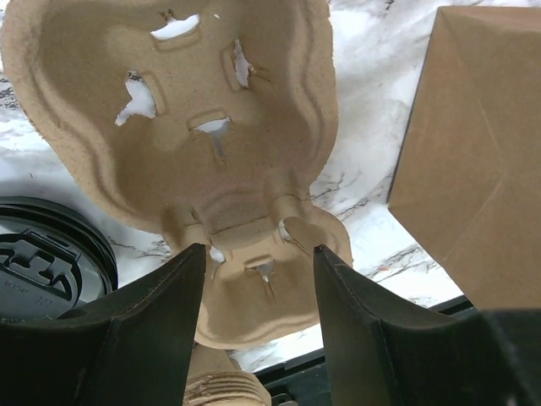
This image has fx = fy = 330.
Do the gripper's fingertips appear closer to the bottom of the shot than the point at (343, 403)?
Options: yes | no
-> no
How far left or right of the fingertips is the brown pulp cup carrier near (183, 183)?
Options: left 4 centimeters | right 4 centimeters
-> left 4 centimeters
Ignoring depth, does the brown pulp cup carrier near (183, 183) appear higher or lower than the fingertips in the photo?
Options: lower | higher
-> higher
